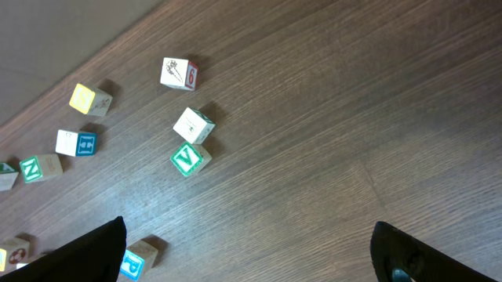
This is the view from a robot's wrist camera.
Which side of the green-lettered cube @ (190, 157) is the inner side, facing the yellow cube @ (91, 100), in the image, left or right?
left
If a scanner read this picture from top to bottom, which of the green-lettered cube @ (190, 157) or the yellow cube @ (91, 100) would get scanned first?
the yellow cube
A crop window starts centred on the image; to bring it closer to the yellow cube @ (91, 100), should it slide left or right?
left
